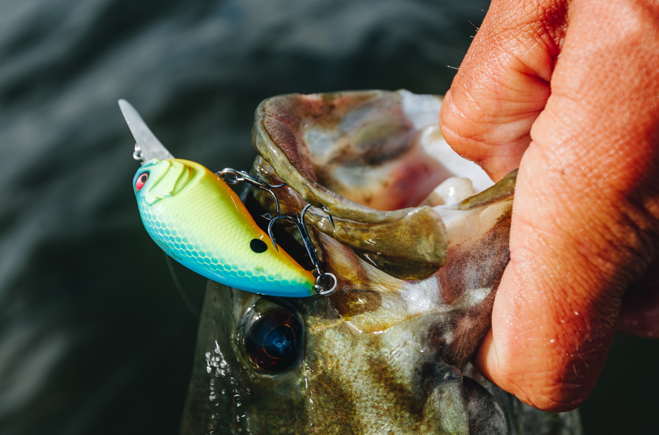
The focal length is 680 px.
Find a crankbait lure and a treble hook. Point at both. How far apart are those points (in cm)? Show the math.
Crankbait lure: pixel (214, 222), depth ≈ 16.3 cm
Treble hook: pixel (310, 251), depth ≈ 16.6 cm
Offset in the image plane ≈ 2.4 cm
Depth offset = 16.6 − 16.3 = 0.3 cm
Straight-line distance = √(offset in the image plane² + depth offset²) = √(2.4² + 0.3²) = 2.4 cm
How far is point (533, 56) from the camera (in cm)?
15.2
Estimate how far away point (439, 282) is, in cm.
16.3
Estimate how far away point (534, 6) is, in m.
0.150
